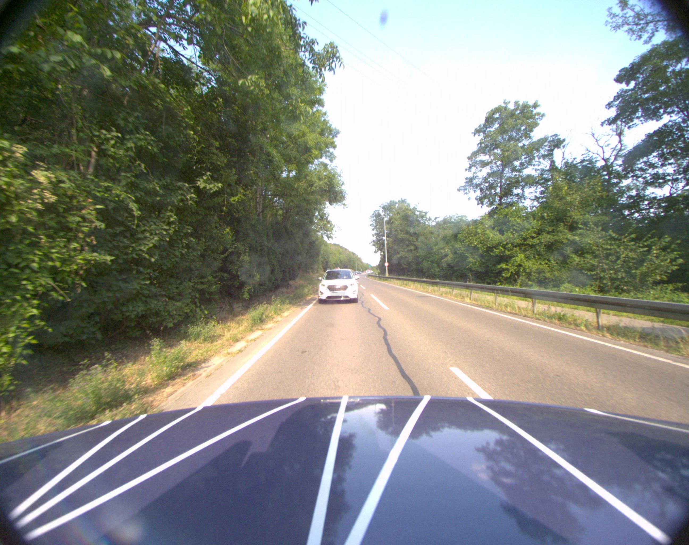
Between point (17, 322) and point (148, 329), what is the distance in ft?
6.46

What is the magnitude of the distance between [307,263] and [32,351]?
121 ft

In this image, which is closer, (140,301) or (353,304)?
(140,301)

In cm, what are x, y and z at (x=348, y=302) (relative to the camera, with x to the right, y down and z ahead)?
(11, 123, 1106)

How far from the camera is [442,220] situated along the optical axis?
49.6 metres

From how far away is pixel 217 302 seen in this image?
791 centimetres

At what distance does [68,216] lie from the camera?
128 inches

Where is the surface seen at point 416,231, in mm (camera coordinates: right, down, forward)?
(11355, -6981, 38716)

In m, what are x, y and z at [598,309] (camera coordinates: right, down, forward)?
(5.96, 0.81, 5.70)

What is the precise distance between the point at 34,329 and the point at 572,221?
20.4 metres

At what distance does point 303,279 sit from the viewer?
3030cm

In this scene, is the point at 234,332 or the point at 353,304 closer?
the point at 234,332

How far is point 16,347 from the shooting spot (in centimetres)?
302

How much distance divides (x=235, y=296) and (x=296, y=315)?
2405mm

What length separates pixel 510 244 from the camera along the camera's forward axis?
15.1 metres

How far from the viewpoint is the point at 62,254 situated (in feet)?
10.6

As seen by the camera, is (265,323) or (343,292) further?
(343,292)

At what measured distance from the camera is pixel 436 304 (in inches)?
456

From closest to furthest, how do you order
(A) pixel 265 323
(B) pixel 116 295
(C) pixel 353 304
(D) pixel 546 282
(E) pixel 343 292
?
(B) pixel 116 295 → (A) pixel 265 323 → (E) pixel 343 292 → (C) pixel 353 304 → (D) pixel 546 282

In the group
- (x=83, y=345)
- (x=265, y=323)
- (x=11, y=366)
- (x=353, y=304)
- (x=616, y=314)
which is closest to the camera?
(x=11, y=366)

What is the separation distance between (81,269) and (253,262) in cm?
559

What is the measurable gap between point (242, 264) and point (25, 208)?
4636 mm

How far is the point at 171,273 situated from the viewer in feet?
17.0
